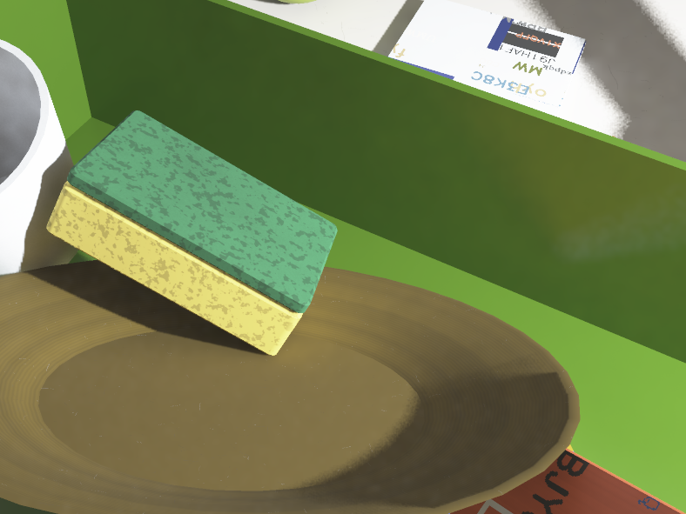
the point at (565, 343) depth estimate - 45 cm
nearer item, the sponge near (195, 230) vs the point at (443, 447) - the point at (443, 447)
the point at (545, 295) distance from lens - 46 cm
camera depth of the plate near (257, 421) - 28 cm
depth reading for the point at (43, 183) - 32 cm
